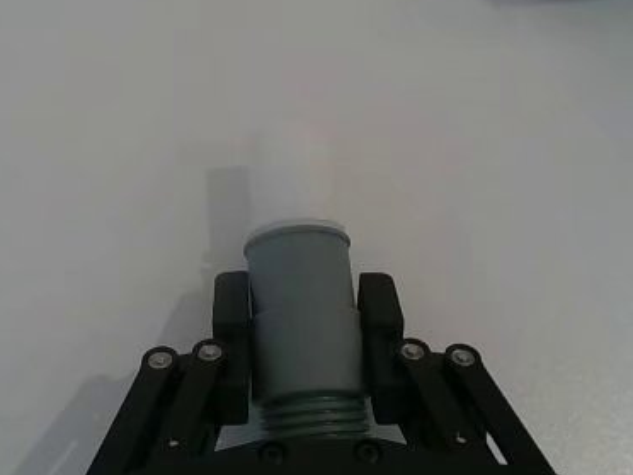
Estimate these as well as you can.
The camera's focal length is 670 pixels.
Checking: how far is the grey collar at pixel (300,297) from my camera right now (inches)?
6.3
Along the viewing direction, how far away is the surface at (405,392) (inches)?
5.9
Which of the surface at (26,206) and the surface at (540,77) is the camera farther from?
surface at (540,77)
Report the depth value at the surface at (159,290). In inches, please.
7.2
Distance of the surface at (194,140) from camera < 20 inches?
Yes.
